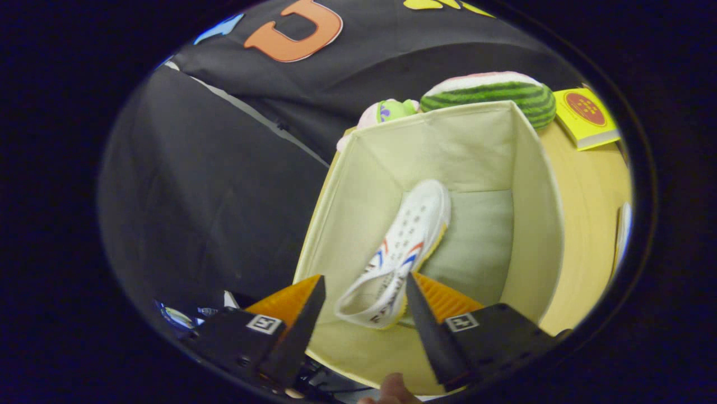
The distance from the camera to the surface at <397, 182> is 26.7 cm.
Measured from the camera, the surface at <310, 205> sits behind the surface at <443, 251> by 58.6 cm.
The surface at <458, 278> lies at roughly 17.2 cm from the camera.
